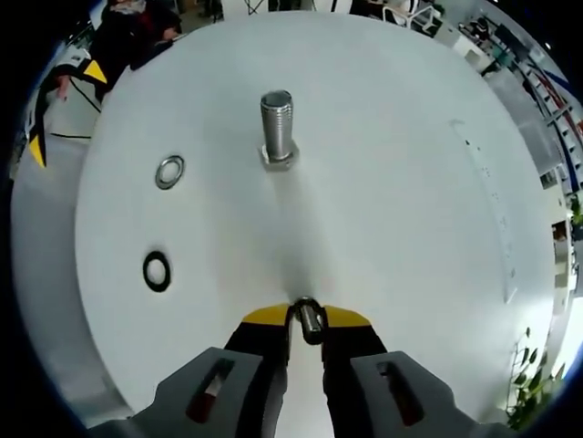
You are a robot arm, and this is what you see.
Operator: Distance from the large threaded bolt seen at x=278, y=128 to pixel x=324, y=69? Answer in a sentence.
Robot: The distance from pixel x=324, y=69 to the large threaded bolt seen at x=278, y=128 is 16.6 centimeters.
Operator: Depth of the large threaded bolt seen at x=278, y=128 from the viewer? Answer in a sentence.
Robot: From the viewpoint of this photo, the large threaded bolt seen at x=278, y=128 is 10.9 centimeters away.
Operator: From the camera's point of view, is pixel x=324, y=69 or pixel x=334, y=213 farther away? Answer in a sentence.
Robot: Between pixel x=324, y=69 and pixel x=334, y=213, the one that lies farther from the camera is pixel x=324, y=69.
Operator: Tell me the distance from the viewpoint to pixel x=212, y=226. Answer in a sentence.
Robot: From where the picture was taken, pixel x=212, y=226 is about 14.2 centimeters away.
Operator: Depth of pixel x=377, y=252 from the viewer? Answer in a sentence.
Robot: Along the camera's viewing axis, pixel x=377, y=252 is 14.6 centimeters out.
